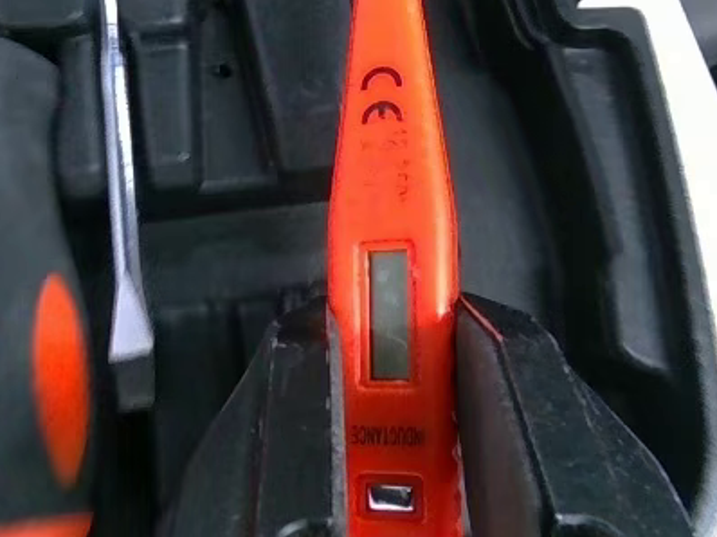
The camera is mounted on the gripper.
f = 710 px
Seen from the camera, the slim orange tester screwdriver near x=390, y=209 lies at a depth of 93 mm.
The range from the camera to the orange-black screwdriver near x=0, y=444 is 100 mm.
As far as I can tell, point x=51, y=150 is 121 mm from the camera.
The camera is separated from point x=426, y=330 by 90 mm.
Looking through the camera, point x=541, y=11 is about 140 mm away.
The estimated depth of point x=528, y=226 from the camera is 143 mm.
The camera is separated from point x=247, y=58 by 133 mm.
